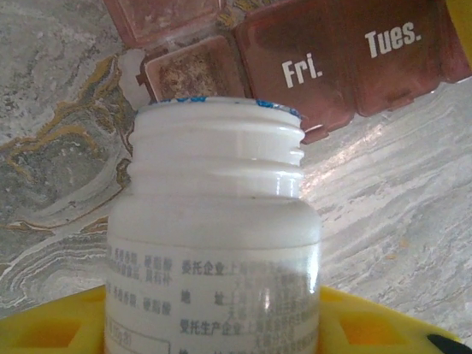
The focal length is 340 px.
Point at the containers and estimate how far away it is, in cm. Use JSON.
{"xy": [327, 54], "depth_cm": 9.3}
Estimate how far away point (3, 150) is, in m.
0.112
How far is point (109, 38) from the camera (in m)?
0.106
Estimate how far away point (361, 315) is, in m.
0.070
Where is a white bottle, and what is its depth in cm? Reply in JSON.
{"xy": [215, 199], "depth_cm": 5.9}
